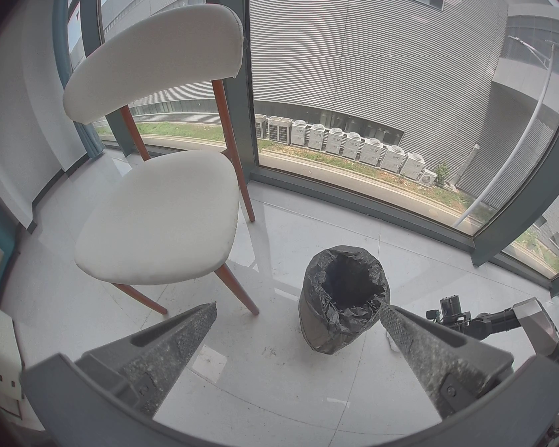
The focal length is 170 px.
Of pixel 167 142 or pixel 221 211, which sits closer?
pixel 221 211

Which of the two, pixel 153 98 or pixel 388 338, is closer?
pixel 388 338

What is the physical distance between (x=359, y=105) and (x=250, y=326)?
90.1 centimetres

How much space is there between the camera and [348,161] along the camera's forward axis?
73.8 centimetres

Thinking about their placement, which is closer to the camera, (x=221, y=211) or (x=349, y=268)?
(x=221, y=211)

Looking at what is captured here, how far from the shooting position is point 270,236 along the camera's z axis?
2.511 ft

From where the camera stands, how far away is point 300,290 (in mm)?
618

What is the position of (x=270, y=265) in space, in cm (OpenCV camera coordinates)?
(-3.8, 16.6, 68.3)

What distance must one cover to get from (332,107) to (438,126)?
1.381ft

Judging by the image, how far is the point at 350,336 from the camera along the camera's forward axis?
0.33 m

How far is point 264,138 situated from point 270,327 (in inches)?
33.59

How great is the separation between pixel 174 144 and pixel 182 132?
199 millimetres

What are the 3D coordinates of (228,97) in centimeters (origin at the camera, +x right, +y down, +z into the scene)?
(-20.6, -49.4, 57.8)

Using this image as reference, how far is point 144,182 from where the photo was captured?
0.35m

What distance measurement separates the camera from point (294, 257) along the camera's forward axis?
27.70 inches

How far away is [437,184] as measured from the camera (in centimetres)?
59.2

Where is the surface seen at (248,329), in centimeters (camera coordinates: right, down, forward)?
(-10.9, 36.2, 53.6)

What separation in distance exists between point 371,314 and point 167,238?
0.45 metres

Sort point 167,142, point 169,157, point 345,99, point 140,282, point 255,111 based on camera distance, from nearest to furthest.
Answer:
point 140,282, point 169,157, point 345,99, point 255,111, point 167,142

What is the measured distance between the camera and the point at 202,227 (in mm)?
271

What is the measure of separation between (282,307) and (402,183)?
0.76 metres

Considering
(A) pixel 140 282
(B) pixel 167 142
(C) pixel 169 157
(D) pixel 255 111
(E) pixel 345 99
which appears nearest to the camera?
(A) pixel 140 282

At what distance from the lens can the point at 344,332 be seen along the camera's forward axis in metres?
0.33
